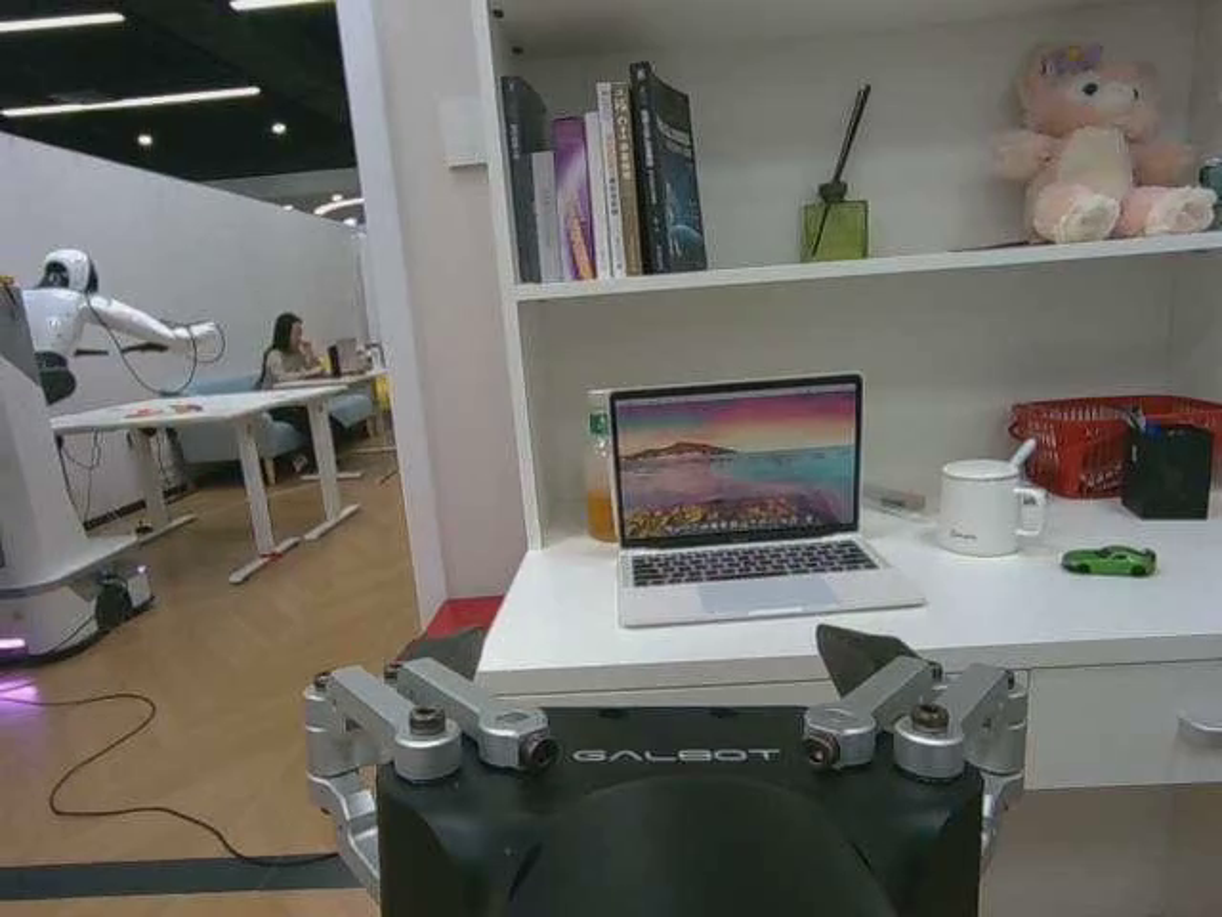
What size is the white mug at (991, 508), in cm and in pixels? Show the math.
Actual size ≈ 10.8 cm
Edge pixels: (991, 461), (991, 554)
Apparent size = 554 - 461 = 93 px
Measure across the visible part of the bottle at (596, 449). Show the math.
Actual size ≈ 20.1 cm
Edge pixels: (593, 390), (602, 539)
Apparent size = √((602 - 593)² + (539 - 390)²) = 149 px
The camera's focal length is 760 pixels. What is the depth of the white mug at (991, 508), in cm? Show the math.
Distance = focal length · actual size / apparent size = 760 · 10.8 / 93 = 88.3 cm
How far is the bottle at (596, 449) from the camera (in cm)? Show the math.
Distance = focal length · actual size / apparent size = 760 · 20.1 / 149 = 102.5 cm
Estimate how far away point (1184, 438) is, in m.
0.903
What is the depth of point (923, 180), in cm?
111.1
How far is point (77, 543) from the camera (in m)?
2.752
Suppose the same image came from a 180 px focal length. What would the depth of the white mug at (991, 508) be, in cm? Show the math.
Distance = focal length · actual size / apparent size = 180 · 10.8 / 93 = 20.9 cm
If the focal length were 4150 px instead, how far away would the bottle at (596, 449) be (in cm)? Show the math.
Distance = focal length · actual size / apparent size = 4150 · 20.1 / 149 = 559.8 cm
